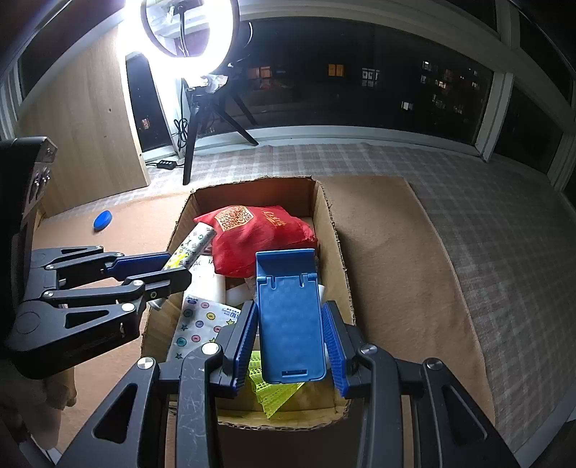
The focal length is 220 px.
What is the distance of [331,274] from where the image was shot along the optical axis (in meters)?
0.213

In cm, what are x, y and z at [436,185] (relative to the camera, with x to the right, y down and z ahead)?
(29.8, -13.0, 36.3)

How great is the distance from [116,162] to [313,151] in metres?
0.455

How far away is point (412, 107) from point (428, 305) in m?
0.507

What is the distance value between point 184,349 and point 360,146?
0.506 m

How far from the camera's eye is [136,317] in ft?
0.292

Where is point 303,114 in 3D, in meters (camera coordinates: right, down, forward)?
(0.036, -0.326, 0.467)

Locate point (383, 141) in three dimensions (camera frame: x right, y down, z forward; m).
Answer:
(0.239, -0.273, 0.477)

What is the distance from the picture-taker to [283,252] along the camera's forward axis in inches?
5.26

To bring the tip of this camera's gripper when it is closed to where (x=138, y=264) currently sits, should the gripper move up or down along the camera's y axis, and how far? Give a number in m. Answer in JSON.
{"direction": "up", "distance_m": 0.025}

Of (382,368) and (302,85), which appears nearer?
(382,368)

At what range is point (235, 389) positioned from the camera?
6.4 cm

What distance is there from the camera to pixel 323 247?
0.242m

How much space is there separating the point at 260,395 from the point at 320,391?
6.3 cm

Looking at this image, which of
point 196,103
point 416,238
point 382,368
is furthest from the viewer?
point 196,103

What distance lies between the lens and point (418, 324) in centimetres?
20.6

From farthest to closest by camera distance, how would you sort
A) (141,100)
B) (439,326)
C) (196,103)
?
(141,100) > (196,103) > (439,326)

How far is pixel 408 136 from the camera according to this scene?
474 millimetres

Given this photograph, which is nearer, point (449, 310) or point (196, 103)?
point (449, 310)

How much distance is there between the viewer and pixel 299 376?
0.106 metres

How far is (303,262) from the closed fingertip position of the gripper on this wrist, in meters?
0.030

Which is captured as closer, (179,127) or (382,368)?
(382,368)

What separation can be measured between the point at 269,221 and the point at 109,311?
6.67 inches

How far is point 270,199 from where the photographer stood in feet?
0.940

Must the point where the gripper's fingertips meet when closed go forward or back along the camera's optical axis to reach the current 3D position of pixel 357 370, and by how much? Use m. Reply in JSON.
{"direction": "back", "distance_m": 0.059}

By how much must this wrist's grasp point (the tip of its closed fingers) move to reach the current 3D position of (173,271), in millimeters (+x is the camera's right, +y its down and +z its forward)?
(-82, -21, 11)

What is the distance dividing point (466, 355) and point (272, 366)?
0.752 feet
